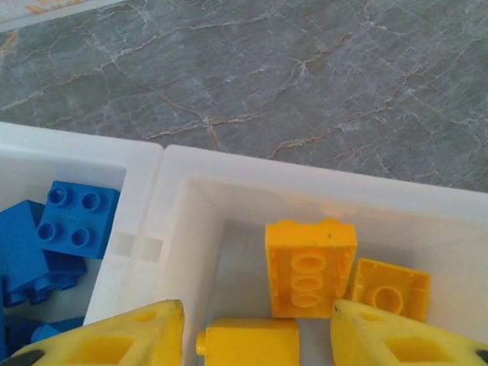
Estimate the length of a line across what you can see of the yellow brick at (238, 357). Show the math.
Actual size: about 3.8 cm
Edge pixels: (205, 357), (299, 357)
Apparent size = 299 - 205 = 94 px
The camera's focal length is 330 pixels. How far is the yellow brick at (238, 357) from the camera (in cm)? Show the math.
Depth = focal length * actual size / apparent size = 330 * 3.8 / 94 = 13.3 cm
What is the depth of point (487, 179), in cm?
17.8
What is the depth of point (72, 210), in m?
0.147
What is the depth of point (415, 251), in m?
0.153
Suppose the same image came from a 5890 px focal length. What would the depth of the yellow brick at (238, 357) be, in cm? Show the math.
Depth = focal length * actual size / apparent size = 5890 * 3.8 / 94 = 238.1 cm
